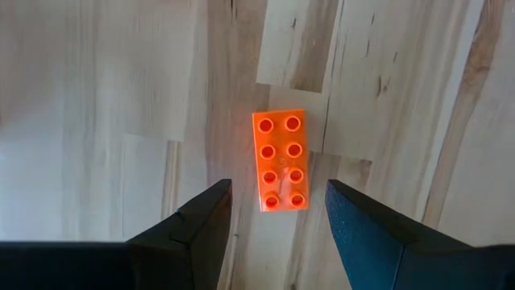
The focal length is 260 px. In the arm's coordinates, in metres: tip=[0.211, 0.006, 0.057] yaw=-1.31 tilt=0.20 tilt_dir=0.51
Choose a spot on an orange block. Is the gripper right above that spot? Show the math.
Orange block: pixel (279, 125)
Going straight down, the gripper lands at: (280, 165)
Gap right in the picture ~ -0.001 m
Gap up in the picture ~ 0.025 m
Picture right, in the arm's axes = (cos(yaw), sin(yaw)) = (cos(-1.31), sin(-1.31)) = (0.258, -0.966)
Picture up, in the arm's axes = (-sin(yaw), cos(yaw)) = (0.966, 0.258)
Move = gap right * picture right + gap up * picture up = -0.001 * (0.258, -0.966) + 0.025 * (0.966, 0.258) = (0.024, 0.007) m
Goal = tip + move = (0.211, 0.006) + (0.024, 0.007) = (0.235, 0.013) m
Length of the move = sqrt(0.024**2 + 0.007**2) = 0.025 m
Lined up (within 0.02 m)? 0.025 >= 0.02, so no
